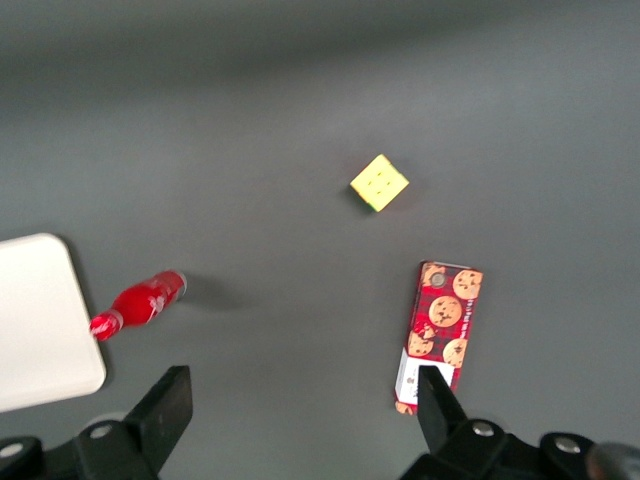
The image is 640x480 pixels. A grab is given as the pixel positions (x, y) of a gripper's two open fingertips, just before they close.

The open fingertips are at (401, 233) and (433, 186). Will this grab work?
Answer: No

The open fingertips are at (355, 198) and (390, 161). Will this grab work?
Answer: Yes

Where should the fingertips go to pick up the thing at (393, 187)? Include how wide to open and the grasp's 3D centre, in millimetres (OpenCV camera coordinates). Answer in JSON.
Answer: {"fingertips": [[358, 165], [395, 202]], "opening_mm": 76, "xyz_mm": [76, -82, 560]}

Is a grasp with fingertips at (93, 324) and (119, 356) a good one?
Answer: No

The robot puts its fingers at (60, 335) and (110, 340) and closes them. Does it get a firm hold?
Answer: No

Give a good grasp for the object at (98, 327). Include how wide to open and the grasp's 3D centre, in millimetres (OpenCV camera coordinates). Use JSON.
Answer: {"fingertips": [[108, 299], [132, 333]], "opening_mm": 49, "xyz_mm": [-243, 90, 456]}

